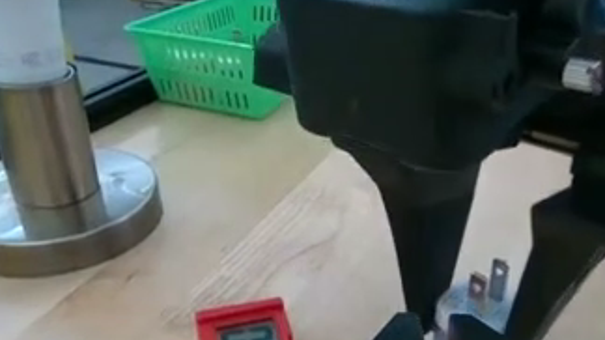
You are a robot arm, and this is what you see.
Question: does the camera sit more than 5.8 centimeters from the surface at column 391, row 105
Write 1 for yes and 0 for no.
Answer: 1

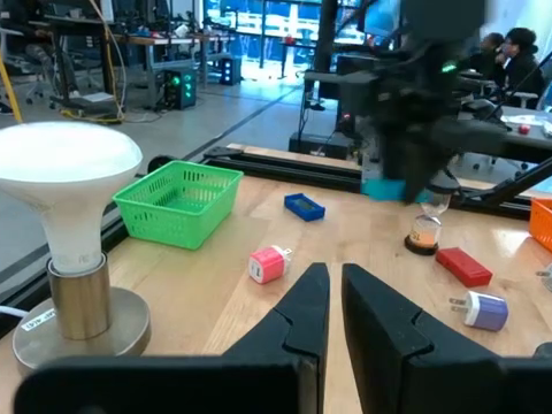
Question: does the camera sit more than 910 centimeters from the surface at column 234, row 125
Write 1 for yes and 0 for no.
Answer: 0

